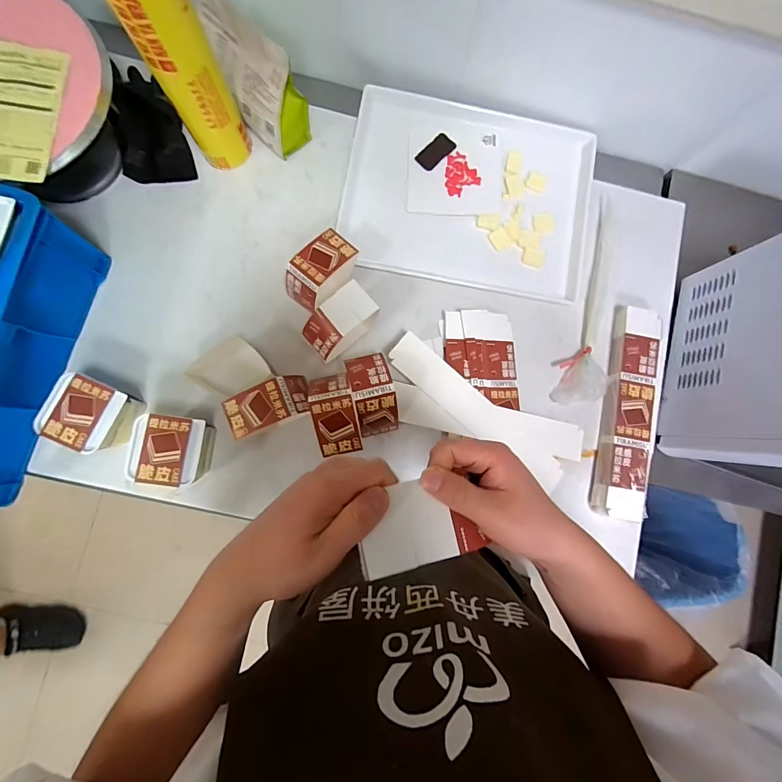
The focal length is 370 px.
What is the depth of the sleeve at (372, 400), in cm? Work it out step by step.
Opposite edges: (363, 356), (383, 433)
Actual span ≈ 12.0 cm
Span in pixels = √((383 - 363)² + (433 - 356)²) = 80 px
Depth = focal length × actual span / span in pixels = 370 × 12.0 / 80 = 55.5 cm
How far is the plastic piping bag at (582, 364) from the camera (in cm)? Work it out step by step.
Opposite edges: (602, 200), (597, 401)
Actual span ≈ 34.8 cm
Span in pixels = √((602 - 597)² + (401 - 200)²) = 201 px
Depth = focal length × actual span / span in pixels = 370 × 34.8 / 201 = 64.1 cm
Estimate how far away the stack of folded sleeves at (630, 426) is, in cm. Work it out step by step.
Opposite edges: (641, 307), (613, 517)
Actual span ≈ 35.3 cm
Span in pixels = √((641 - 613)² + (517 - 307)²) = 212 px
Depth = focal length × actual span / span in pixels = 370 × 35.3 / 212 = 61.6 cm
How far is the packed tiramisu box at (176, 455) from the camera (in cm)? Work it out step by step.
Opposite edges: (129, 451), (212, 451)
Actual span ≈ 12.4 cm
Span in pixels = 212 - 129 = 83 px
Depth = focal length × actual span / span in pixels = 370 × 12.4 / 83 = 55.3 cm
